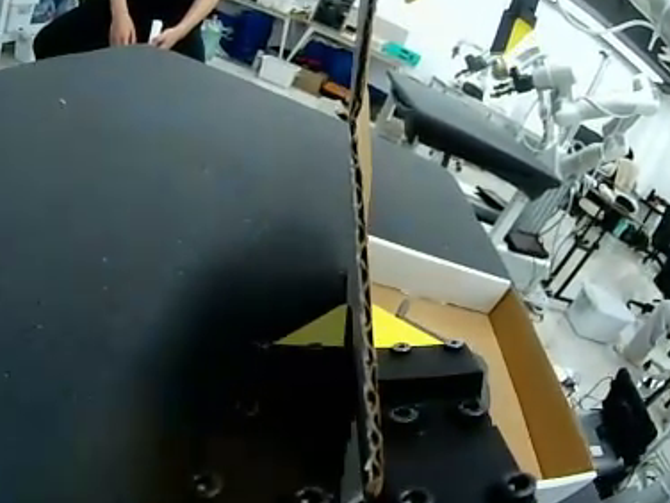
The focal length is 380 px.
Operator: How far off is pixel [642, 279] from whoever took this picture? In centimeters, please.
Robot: 359.5 centimeters
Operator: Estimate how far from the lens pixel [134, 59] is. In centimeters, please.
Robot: 50.1 centimeters
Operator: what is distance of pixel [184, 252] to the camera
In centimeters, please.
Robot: 24.8 centimeters
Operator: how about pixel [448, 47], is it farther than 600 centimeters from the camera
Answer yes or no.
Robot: No
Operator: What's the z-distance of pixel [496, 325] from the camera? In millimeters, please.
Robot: 314 millimeters
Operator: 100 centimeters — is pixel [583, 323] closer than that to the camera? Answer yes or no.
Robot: No
